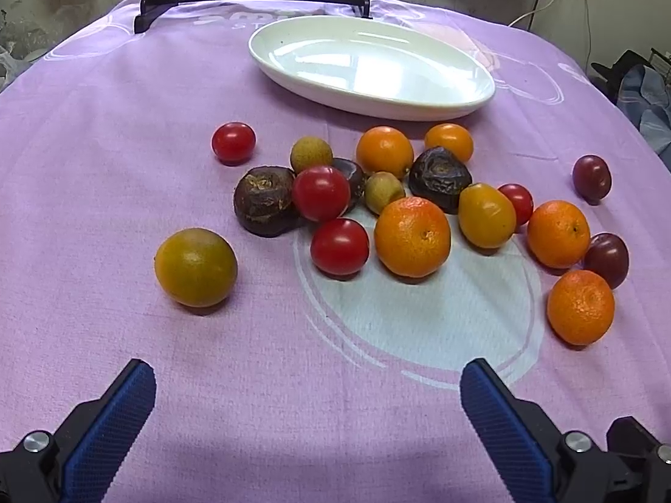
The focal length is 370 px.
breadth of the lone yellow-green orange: 3.8 centimetres
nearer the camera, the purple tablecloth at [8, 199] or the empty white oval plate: the purple tablecloth
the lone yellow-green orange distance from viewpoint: 16.2 centimetres
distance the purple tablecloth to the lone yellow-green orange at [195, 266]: 19.8 centimetres
